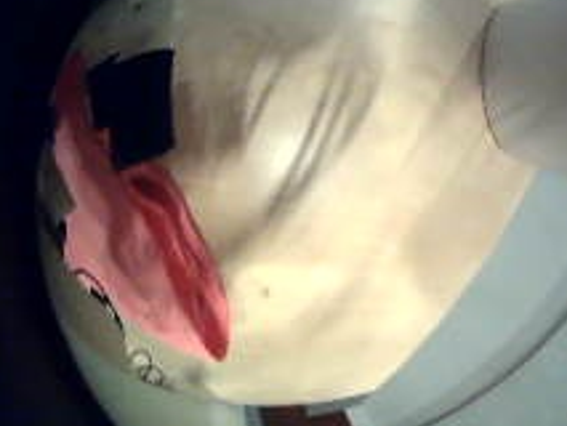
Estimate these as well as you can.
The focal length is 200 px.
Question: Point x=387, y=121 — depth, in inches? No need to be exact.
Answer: 4 inches

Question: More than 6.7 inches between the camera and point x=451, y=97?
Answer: no

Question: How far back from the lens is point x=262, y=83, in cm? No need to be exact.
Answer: 10 centimeters

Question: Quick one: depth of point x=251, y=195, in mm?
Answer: 127 millimeters

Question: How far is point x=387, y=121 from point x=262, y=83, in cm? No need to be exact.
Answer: 7 centimeters

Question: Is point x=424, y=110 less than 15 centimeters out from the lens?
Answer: yes

